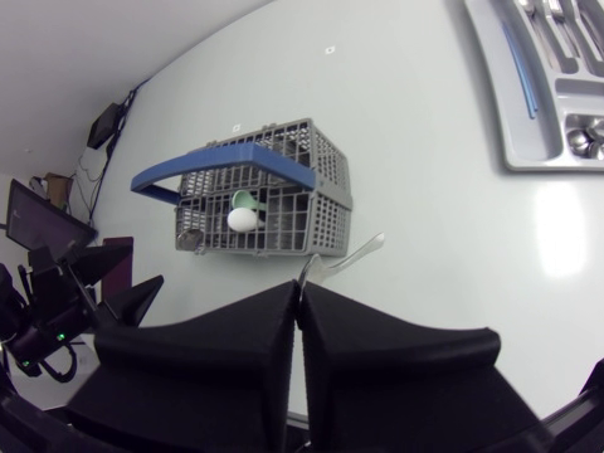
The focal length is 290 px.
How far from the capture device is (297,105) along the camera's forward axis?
1.511 ft

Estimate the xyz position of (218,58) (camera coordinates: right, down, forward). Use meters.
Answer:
(-0.213, -0.423, 0.613)

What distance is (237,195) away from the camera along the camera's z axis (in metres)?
0.309

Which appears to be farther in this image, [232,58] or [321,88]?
[232,58]

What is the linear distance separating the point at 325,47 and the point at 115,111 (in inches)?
34.84

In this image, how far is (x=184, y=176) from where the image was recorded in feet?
1.295

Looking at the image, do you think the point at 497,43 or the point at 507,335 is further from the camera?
the point at 497,43

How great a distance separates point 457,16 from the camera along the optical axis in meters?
0.328

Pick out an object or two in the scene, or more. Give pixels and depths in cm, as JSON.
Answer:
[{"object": "blue strip", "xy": [525, 82], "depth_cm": 26.7}]

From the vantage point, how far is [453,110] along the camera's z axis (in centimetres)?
32.8

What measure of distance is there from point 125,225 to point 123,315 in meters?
0.591

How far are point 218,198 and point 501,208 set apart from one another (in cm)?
35.4

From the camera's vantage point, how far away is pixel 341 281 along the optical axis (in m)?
0.379

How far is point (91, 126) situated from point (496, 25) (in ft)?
5.177

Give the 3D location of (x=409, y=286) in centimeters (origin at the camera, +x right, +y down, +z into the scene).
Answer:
(13.3, 7.5, 33.3)

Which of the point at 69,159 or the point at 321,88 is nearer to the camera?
the point at 321,88

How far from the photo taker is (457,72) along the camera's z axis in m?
0.327

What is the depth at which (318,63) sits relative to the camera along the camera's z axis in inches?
17.79
